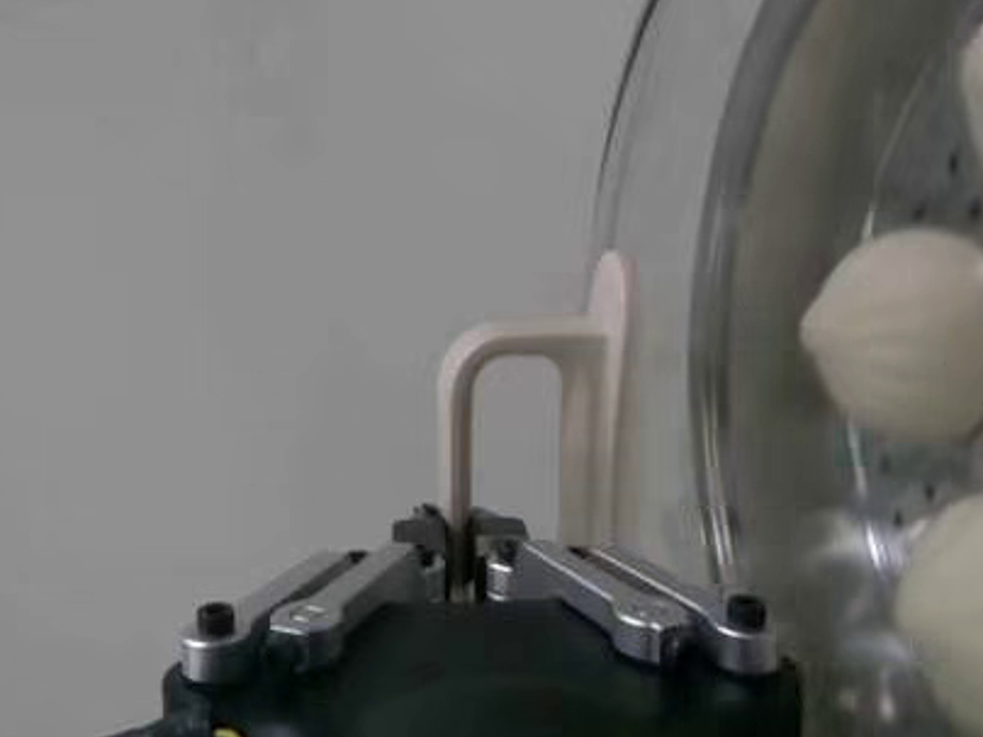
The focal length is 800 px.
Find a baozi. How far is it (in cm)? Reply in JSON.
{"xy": [913, 334], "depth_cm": 26.8}
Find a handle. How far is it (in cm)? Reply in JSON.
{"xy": [509, 407], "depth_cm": 53.7}
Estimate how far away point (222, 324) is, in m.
0.530
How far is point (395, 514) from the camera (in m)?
0.544
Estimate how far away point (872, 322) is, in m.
0.278
